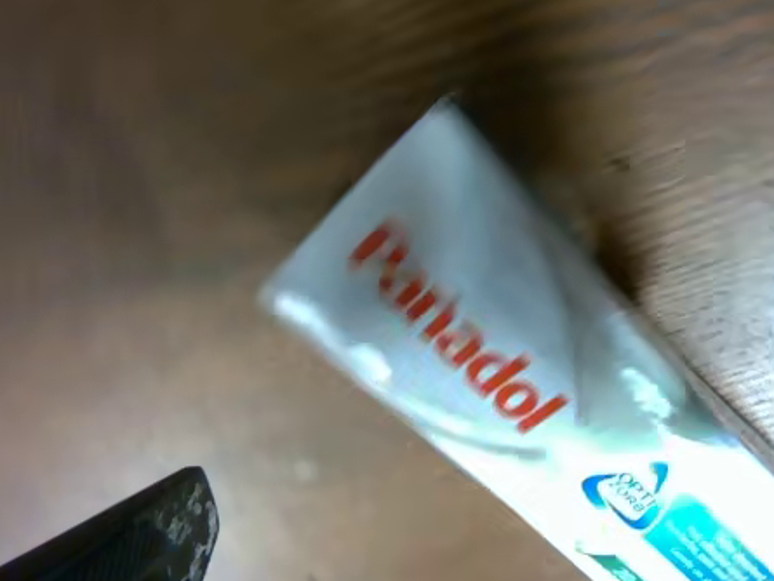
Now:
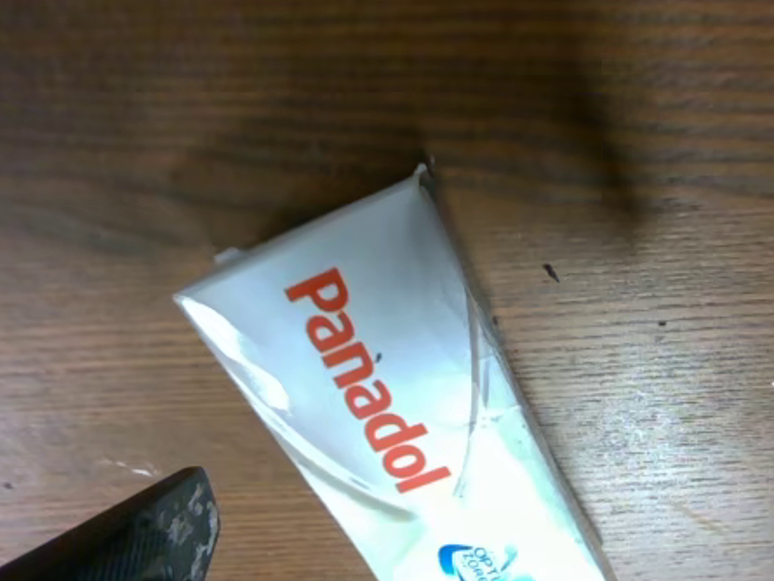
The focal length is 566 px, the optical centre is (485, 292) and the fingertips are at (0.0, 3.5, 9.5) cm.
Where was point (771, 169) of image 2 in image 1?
out of view
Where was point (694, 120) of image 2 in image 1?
out of view
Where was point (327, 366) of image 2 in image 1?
[412, 321]
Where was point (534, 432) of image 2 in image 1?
[652, 338]
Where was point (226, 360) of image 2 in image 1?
[322, 344]
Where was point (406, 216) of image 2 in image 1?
[443, 142]
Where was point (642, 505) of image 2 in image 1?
out of view
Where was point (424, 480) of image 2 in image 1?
[543, 414]
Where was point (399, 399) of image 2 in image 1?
[491, 333]
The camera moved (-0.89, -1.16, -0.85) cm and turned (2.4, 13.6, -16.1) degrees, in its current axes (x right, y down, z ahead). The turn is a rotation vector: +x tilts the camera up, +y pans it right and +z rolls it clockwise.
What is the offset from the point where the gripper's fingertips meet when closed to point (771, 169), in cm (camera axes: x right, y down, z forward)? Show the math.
Same point in image 1: out of view, so can't triangulate
Depth ~ 12.5 cm
Right of the camera = (x - centre x) * depth / focal length = (771 - 485) * 12.5 / 566 = 6.3 cm
Down from the camera = (y - centre y) * depth / focal length = (169 - 292) * 12.5 / 566 = -2.7 cm
From the fingertips = (right, down, depth) - fingertips = (6.3, -2.7, 12.5) - (0.0, 3.5, 9.5) = (6.3, -6.2, 3.0) cm
Would the fingertips close on that exact spot? no
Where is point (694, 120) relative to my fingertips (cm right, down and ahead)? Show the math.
Same point in image 1: out of view, so can't triangulate
Depth ~ 12.1 cm
Right of the camera = (x - centre x) * depth / focal length = (694 - 485) * 12.1 / 566 = 4.5 cm
Down from the camera = (y - centre y) * depth / focal length = (120 - 292) * 12.1 / 566 = -3.7 cm
From the fingertips = (right, down, depth) - fingertips = (4.5, -3.7, 12.1) - (0.0, 3.5, 9.5) = (4.5, -7.2, 2.6) cm
Would the fingertips close on that exact spot? no
